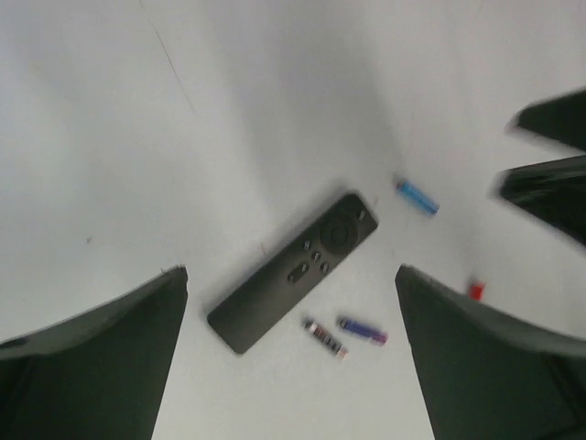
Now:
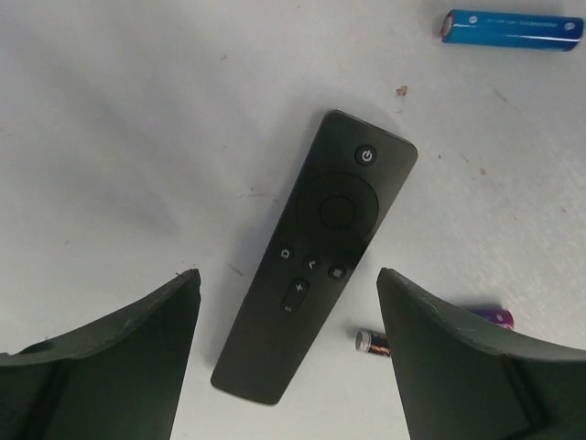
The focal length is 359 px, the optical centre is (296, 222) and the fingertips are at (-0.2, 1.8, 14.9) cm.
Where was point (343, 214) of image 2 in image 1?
[341, 238]
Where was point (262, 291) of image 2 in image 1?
[287, 258]
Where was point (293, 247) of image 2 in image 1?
[311, 242]
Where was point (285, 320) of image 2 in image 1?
[284, 286]
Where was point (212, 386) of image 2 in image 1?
[206, 323]
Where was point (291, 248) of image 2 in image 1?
[310, 242]
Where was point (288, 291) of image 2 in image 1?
[298, 266]
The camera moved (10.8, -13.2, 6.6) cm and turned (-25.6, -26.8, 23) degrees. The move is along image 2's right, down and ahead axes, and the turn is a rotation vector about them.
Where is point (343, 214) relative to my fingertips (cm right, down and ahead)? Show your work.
Match in image 1: (341, 238)
Lens distortion: small
Corrected for the turn = (341, 238) rotated by (25.6, 26.8, -23) degrees = (517, -13)
Parallax in y = -13 - 214 = -227 px
Pixels from centre = -13 - 222 = -235 px
Depth = (focal length * move down - pixels from centre * move ahead) / parallax = (359 * (-13.2) - (-235) * 6.6) / (-227) = (-4738.8 - (-1551)) / (-227) = -3187.8 / (-227) = 14.0 cm
Right of the camera = (x - centre x) * depth / focal length = (343 - 296) * 14.0 / 359 = 1.8 cm
Down from the camera = (y - centre y) * depth / focal length = (214 - 222) * 14.0 / 359 = -0.3 cm
Offset = (right, down, depth) - fingertips = (1.8, -0.3, 14.0) - (-0.2, 1.8, 14.9) = (2.0, -2.1, -0.9) cm
Is that point where the fingertips would close? no
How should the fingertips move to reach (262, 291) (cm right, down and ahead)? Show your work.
Match in image 1: (287, 258)
Lens distortion: small
Corrected for the turn = (287, 258) rotated by (25.6, 26.8, -23) degrees = (451, 50)
Parallax in y = 50 - 291 = -241 px
Pixels from centre = 50 - 222 = -172 px
Depth = (focal length * move down - pixels from centre * move ahead) / parallax = (359 * (-13.2) - (-172) * 6.6) / (-241) = (-4738.8 - (-1135.2)) / (-241) = -3603.6 / (-241) = 15.0 cm
Right of the camera = (x - centre x) * depth / focal length = (262 - 296) * 15.0 / 359 = -1.4 cm
Down from the camera = (y - centre y) * depth / focal length = (291 - 222) * 15.0 / 359 = 2.9 cm
Offset = (right, down, depth) - fingertips = (-1.4, 2.9, 15.0) - (-0.2, 1.8, 14.9) = (-1.2, 1.1, 0.1) cm
Is that point where the fingertips would close? yes
